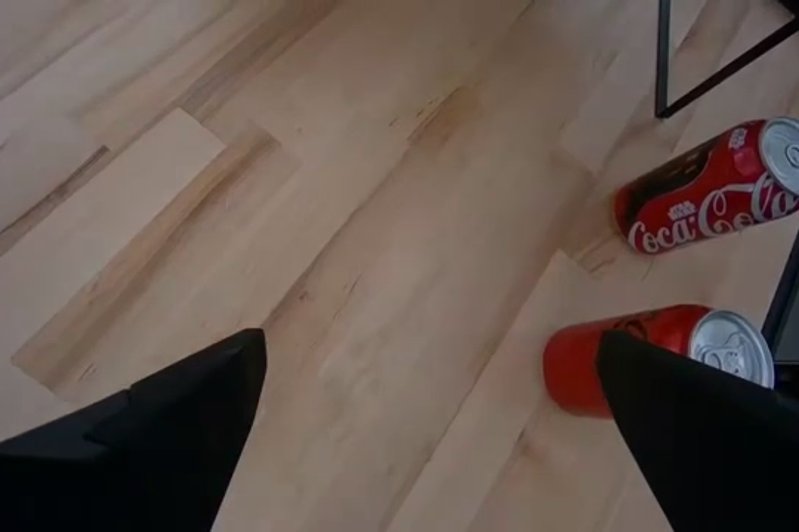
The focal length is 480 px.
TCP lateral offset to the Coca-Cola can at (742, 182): 8 inches to the right.
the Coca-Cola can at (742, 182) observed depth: 11 inches.
